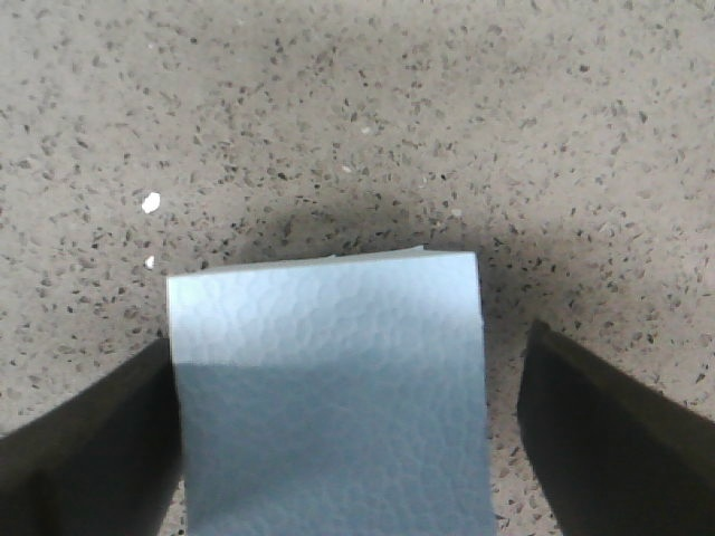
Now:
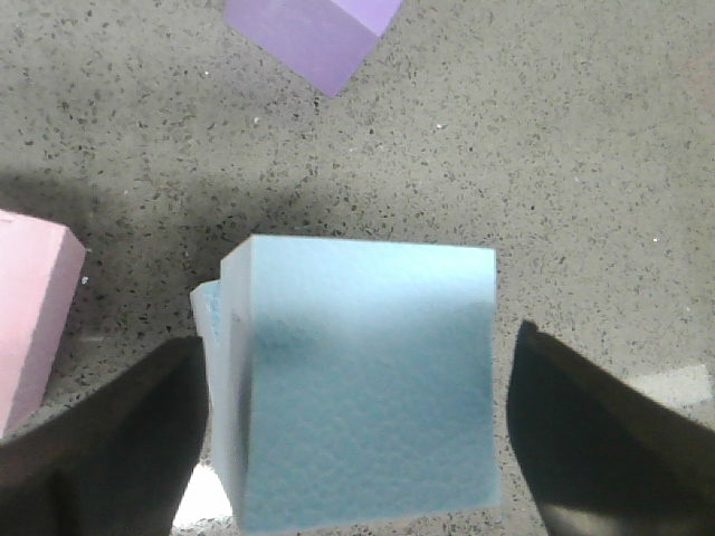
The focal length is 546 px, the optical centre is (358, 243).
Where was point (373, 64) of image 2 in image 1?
out of view
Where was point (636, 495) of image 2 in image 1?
on the gripper
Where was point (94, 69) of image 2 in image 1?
out of view
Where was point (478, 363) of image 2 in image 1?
moved
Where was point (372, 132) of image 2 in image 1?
out of view
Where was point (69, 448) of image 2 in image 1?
on the gripper
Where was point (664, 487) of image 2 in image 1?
on the gripper
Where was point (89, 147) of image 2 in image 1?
out of view
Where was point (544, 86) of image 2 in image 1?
out of view
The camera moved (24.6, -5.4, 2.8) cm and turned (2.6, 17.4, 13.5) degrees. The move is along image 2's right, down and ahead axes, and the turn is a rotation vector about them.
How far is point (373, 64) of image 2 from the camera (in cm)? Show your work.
Same point in image 1: out of view, so can't triangulate
Depth by eye ≈ 26.9 cm
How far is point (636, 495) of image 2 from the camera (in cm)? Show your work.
Same point in image 1: it moves with the camera, so can't triangulate
Depth by eye ≈ 7.3 cm
